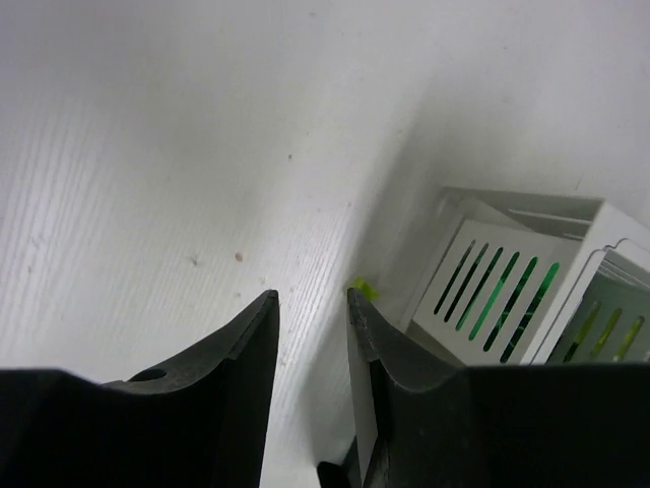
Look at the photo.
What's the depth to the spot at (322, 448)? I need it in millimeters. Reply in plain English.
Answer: 289 millimeters, roughly.
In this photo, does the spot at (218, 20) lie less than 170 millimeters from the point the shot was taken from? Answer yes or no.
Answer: no
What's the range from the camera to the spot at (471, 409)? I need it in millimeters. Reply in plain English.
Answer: Around 33 millimeters.
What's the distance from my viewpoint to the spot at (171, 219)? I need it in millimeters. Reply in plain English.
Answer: I'd say 240 millimeters.
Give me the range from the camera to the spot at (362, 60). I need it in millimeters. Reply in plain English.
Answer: That's 247 millimeters.
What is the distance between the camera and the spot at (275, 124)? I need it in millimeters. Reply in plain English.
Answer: About 243 millimeters.
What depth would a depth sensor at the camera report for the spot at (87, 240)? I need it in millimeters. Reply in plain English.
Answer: It's roughly 233 millimeters from the lens.
